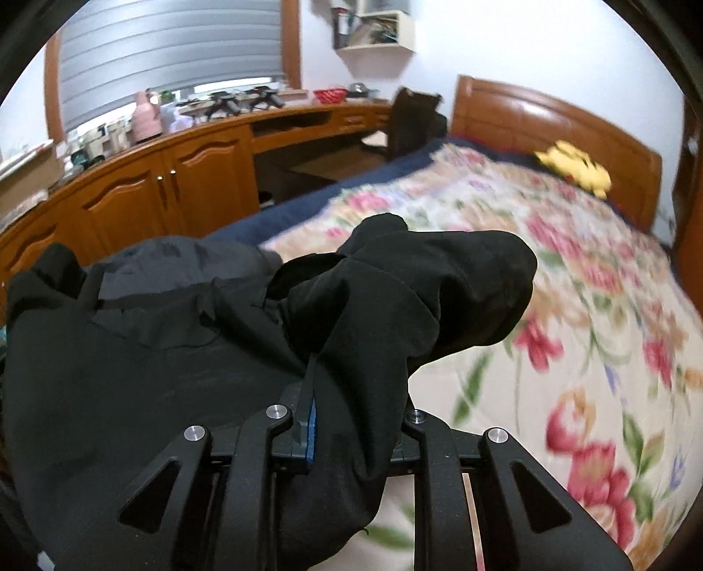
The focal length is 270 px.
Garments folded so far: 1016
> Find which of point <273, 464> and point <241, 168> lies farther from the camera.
Point <241, 168>.
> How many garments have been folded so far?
So far, 1016 garments have been folded.
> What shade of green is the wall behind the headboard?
The wall behind the headboard is white, not green.
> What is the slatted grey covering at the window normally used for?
Blocking light and giving privacy
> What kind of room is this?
A bedroom
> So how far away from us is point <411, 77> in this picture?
Roughly 142.7 cm.
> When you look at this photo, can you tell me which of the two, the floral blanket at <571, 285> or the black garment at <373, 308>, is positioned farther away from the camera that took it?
The floral blanket.
